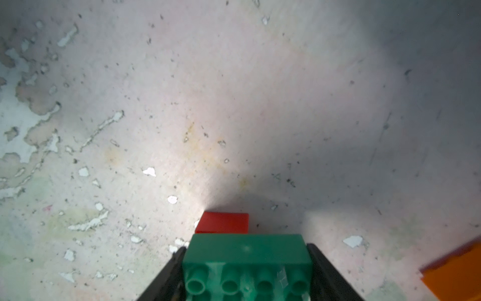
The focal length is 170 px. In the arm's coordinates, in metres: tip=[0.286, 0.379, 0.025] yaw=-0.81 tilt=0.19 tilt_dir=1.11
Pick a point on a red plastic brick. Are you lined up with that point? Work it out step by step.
Red plastic brick: at (223, 222)
Going straight down, the gripper lands at: (243, 251)
Error right in the picture ≈ -0.013 m
Error up in the picture ≈ 0.011 m
Picture right, in the arm's axes = (cos(yaw), sin(yaw)) = (cos(-0.81), sin(-0.81)) = (0.689, -0.724)
Picture up, in the arm's axes = (-sin(yaw), cos(yaw)) = (0.724, 0.689)
Move = error right · picture right + error up · picture up = -0.013 · (0.689, -0.724) + 0.011 · (0.724, 0.689) = (-0.001, 0.017) m
Goal = tip + move = (0.286, 0.379) + (-0.001, 0.017) = (0.285, 0.396) m
Length of the move = √((-0.001)² + 0.017²) = 0.017 m
Lined up (within 0.02 m)? 0.017 < 0.02, so yes
